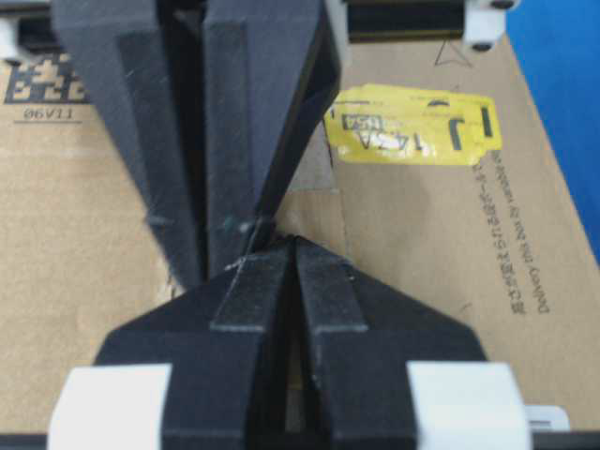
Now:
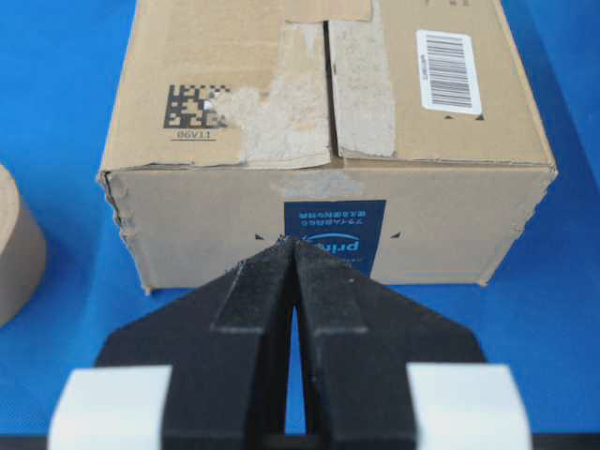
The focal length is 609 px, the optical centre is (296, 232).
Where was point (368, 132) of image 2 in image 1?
out of view
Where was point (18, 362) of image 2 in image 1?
out of view
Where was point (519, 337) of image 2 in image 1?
out of view
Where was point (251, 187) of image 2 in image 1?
out of view
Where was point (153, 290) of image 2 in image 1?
out of view
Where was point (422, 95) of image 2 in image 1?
out of view
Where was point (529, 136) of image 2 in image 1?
out of view
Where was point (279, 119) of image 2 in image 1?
out of view
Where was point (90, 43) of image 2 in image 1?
out of view
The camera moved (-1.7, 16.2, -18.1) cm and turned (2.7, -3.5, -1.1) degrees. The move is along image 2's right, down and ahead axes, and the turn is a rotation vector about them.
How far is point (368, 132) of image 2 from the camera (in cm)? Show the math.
Match in image 1: out of view, so can't triangulate
Depth ≈ 27.6 cm
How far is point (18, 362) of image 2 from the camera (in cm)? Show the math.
Match in image 1: out of view, so can't triangulate
Depth ≈ 31.8 cm
